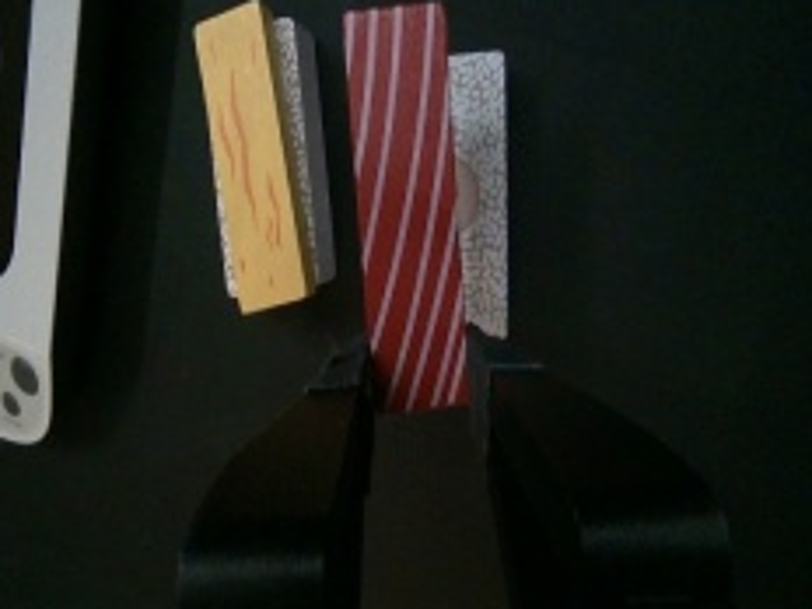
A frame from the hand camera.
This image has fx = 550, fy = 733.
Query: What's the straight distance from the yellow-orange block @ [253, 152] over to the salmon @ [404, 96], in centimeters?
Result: ~7.4 cm
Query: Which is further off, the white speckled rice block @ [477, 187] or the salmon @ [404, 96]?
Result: My answer is the white speckled rice block.
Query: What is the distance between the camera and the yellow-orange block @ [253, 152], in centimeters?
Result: The depth is 18.4 cm.
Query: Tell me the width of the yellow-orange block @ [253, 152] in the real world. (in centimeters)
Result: I'd estimate 2.6 cm.
